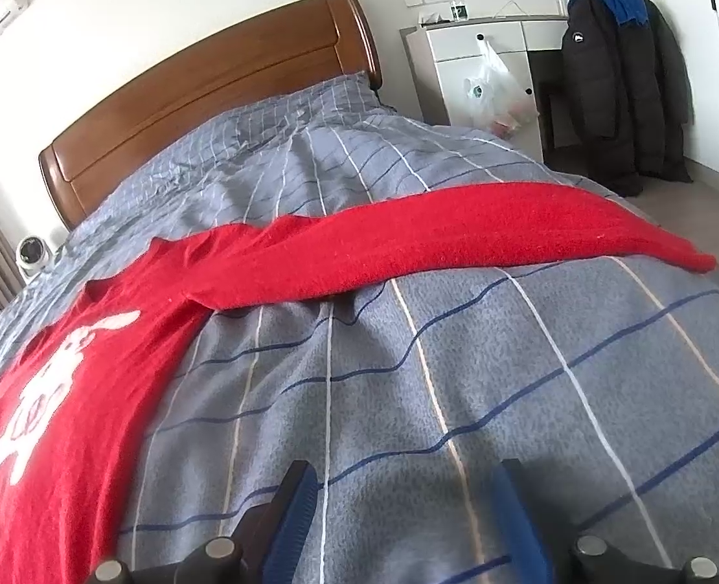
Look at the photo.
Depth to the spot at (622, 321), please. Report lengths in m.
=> 0.124 metres, roughly.
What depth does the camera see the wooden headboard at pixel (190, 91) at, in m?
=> 1.602 metres, roughly.
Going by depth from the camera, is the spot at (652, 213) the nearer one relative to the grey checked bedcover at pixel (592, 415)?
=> No
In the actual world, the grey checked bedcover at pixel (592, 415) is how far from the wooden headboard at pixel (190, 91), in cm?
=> It's about 201.1 centimetres.
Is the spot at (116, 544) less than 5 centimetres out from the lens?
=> No
